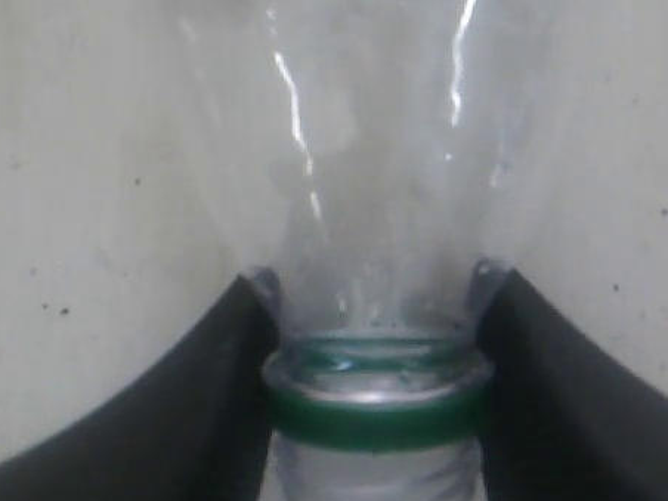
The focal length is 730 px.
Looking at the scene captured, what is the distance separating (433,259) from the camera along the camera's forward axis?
132mm

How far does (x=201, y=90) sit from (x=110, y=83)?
0.017 m

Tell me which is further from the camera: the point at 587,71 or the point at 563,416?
the point at 587,71

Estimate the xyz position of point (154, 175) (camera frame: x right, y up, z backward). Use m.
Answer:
(-0.034, 0.014, -0.138)

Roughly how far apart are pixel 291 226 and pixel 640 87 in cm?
6.7

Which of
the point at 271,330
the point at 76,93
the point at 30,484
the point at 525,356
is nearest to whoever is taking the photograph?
the point at 30,484

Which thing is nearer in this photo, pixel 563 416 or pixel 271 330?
pixel 563 416

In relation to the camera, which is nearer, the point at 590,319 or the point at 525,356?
the point at 525,356

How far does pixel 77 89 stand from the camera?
13.9 centimetres

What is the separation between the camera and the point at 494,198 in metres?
0.130

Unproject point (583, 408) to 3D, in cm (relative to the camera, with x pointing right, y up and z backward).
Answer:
(2.7, -1.7, -8.1)

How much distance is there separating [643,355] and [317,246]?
0.060 metres

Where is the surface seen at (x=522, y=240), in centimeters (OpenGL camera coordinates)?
(3.4, 0.2, -12.9)

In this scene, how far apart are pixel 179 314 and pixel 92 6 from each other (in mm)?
61

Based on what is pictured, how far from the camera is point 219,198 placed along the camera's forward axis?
0.451ft

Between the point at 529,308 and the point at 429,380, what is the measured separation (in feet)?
0.060

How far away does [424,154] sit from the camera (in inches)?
5.22

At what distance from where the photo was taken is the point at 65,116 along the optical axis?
13.9 cm

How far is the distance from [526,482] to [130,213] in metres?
0.084

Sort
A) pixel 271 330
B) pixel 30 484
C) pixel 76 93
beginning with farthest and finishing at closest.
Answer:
pixel 76 93, pixel 271 330, pixel 30 484

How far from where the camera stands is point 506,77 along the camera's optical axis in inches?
5.12

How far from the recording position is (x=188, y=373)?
0.095 meters

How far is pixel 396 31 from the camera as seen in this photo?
0.435 feet
